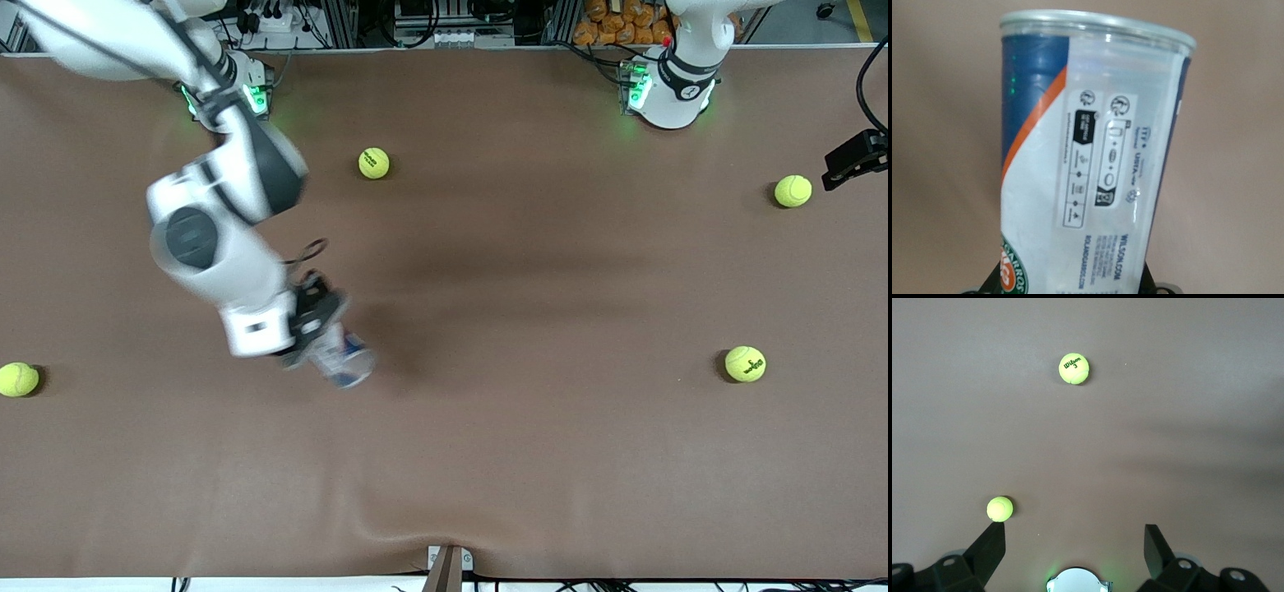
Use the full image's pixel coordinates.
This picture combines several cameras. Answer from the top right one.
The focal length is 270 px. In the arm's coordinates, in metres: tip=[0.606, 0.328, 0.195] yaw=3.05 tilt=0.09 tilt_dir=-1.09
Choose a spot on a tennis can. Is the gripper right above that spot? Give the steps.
Tennis can: at (1089, 172)
Going straight down, the gripper lands at: (1072, 265)
Offset right in the picture: about 0.014 m
Offset up in the picture: about 0.059 m
Picture right, in the arm's axes = (cos(yaw), sin(yaw)) = (cos(3.05), sin(3.05)) = (-0.996, 0.091)
Picture up, in the arm's axes = (-sin(yaw), cos(yaw)) = (-0.091, -0.996)
Move = offset right * picture right + offset up * picture up = 0.014 * (-0.996, 0.091) + 0.059 * (-0.091, -0.996) = (-0.019, -0.057) m
New position = tip + move = (0.606, 0.328) + (-0.019, -0.057) = (0.587, 0.271) m
Length of the move = sqrt((-0.019)^2 + (-0.057)^2) = 0.060 m
Lined up (within 0.02 m)? 0.060 >= 0.02, so no
